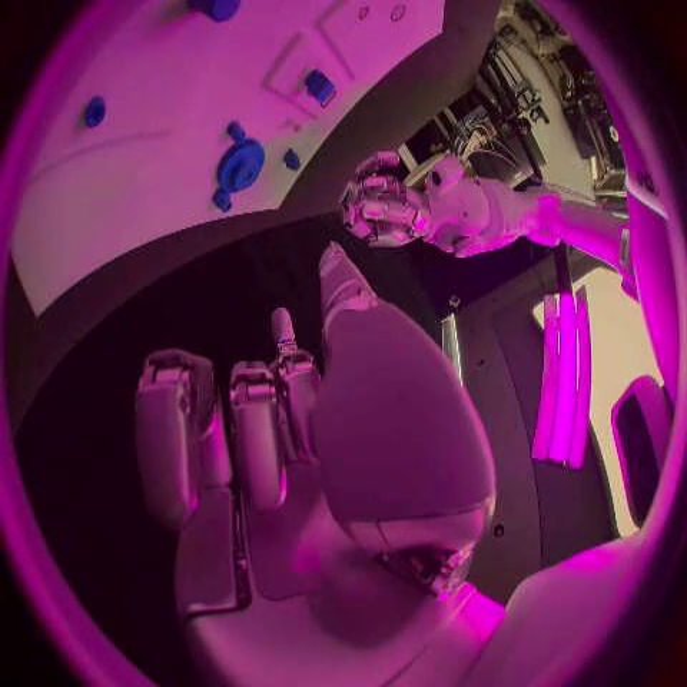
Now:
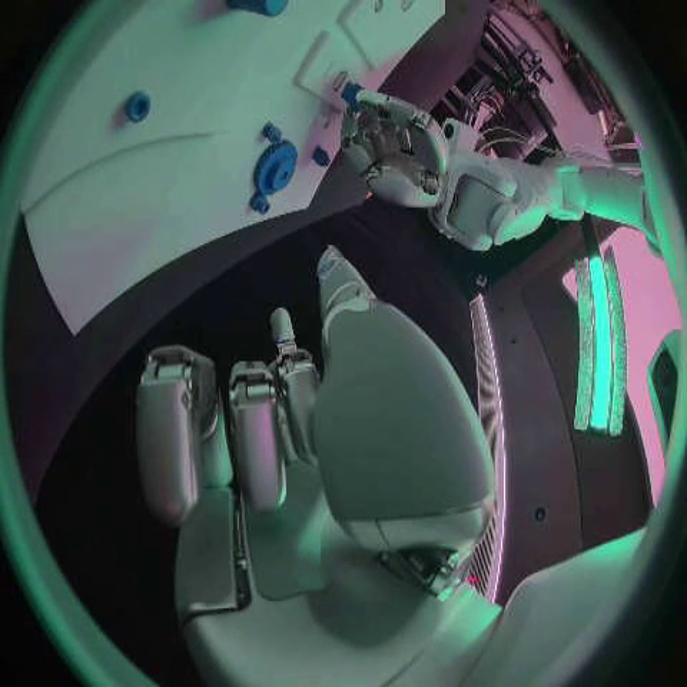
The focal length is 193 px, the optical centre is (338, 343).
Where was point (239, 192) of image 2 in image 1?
[202, 187]
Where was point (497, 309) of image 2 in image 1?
[467, 331]
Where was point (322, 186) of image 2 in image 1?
[293, 190]
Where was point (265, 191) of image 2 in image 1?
[228, 189]
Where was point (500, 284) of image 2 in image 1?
[472, 306]
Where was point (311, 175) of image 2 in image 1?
[280, 177]
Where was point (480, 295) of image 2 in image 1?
[452, 315]
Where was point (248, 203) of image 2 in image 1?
[210, 199]
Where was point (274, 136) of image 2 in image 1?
[237, 135]
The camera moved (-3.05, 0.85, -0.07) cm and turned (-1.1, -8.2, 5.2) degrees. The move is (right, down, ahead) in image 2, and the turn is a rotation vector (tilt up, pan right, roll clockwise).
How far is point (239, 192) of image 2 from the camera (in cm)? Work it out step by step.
Same point in image 1: (202, 187)
Lens distortion: too large to triangulate
Depth ≈ 17.9 cm
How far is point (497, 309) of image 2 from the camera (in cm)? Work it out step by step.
Same point in image 1: (467, 331)
Lens distortion: too large to triangulate
Depth ≈ 187.2 cm
